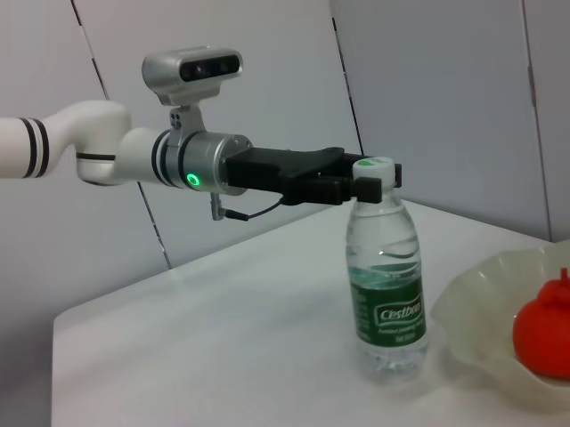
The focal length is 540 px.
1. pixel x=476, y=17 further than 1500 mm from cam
No
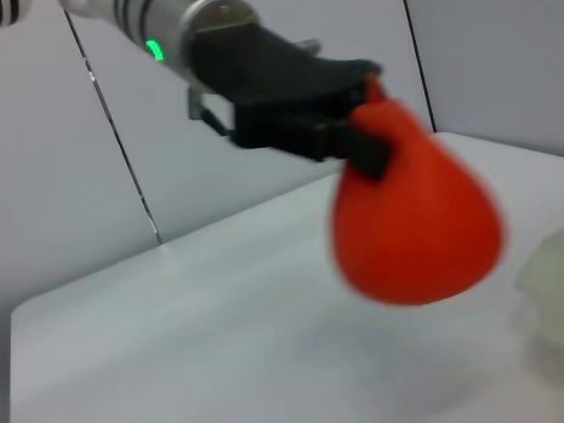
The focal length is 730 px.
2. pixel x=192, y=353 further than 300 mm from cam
Yes
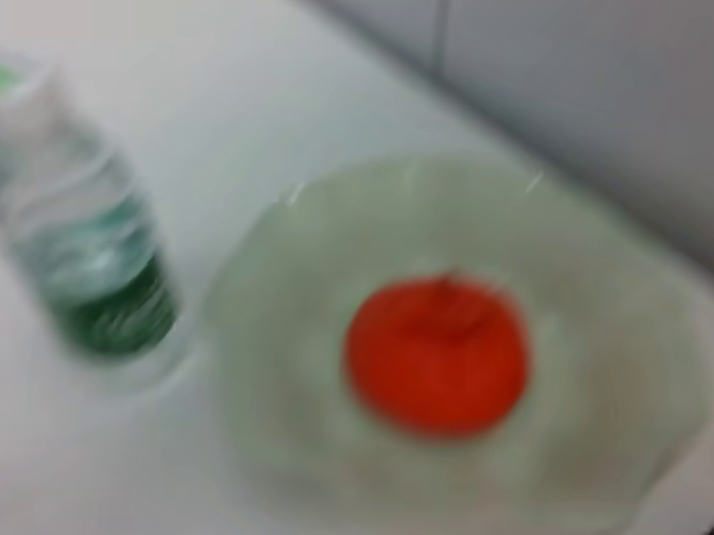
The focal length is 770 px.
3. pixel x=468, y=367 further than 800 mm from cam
No
